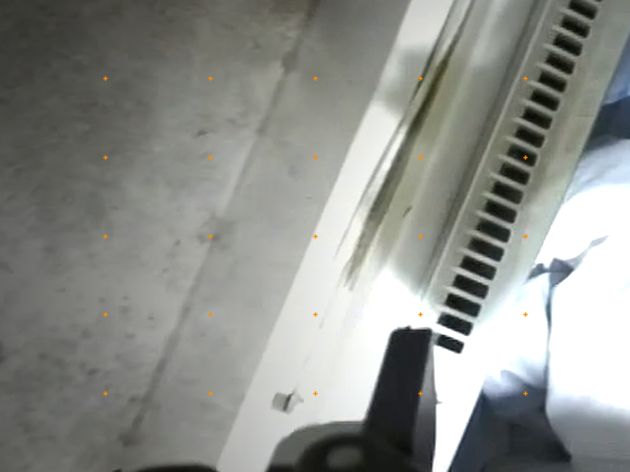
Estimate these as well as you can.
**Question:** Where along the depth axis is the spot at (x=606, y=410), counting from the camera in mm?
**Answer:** About 490 mm from the camera.

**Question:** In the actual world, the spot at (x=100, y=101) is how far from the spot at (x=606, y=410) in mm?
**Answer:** Somewhere around 501 mm.

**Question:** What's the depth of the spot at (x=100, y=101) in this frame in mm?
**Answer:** Roughly 817 mm from the viewpoint.

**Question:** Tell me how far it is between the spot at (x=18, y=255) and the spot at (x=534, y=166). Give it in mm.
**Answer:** Around 521 mm, point to point.

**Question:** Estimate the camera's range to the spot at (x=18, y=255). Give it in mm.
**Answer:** Estimated at 819 mm.

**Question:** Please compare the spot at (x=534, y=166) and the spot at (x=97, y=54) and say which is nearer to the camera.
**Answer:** The spot at (x=534, y=166), by the look of it.

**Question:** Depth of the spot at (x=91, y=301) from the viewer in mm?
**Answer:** Roughly 831 mm.

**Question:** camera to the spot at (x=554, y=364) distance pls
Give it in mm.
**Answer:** Somewhere near 514 mm.

